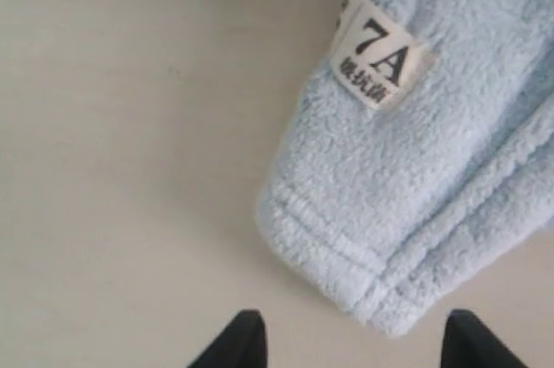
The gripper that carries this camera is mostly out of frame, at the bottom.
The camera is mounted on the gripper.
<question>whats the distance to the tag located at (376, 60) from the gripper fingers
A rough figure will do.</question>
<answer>Distance is 7 centimeters.</answer>
